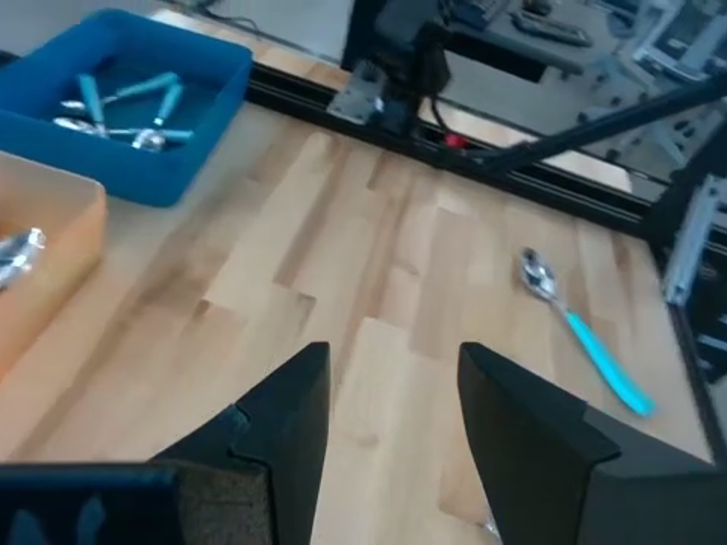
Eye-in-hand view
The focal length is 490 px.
Along the viewing direction, how far away is the spot at 468,121?
A. 217 cm
B. 73 cm
C. 105 cm
D. 151 cm
Answer: B
Where along the depth axis is the spot at 93,317, counting from the camera?
A. 37 cm
B. 8 cm
C. 17 cm
D. 77 cm
Answer: A
At what distance from the camera does the spot at 261,182 appear?
A. 53 cm
B. 19 cm
C. 32 cm
Answer: A
Camera-to-spot at 447,321 range?
A. 25 cm
B. 45 cm
C. 14 cm
Answer: B
Between the spot at 93,317 and the spot at 468,121, what's the distance?
A. 8 cm
B. 57 cm
C. 29 cm
D. 15 cm
Answer: B
Range to the spot at 174,294?
A. 40 cm
B. 11 cm
C. 21 cm
Answer: A
